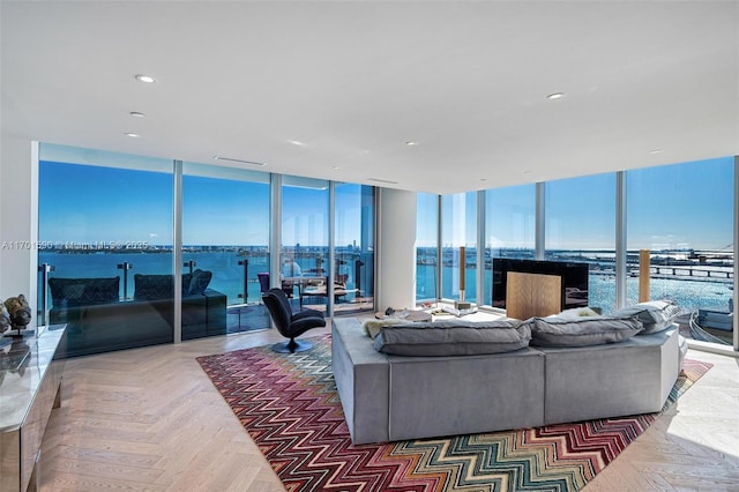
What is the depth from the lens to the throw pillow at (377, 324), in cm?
302.1
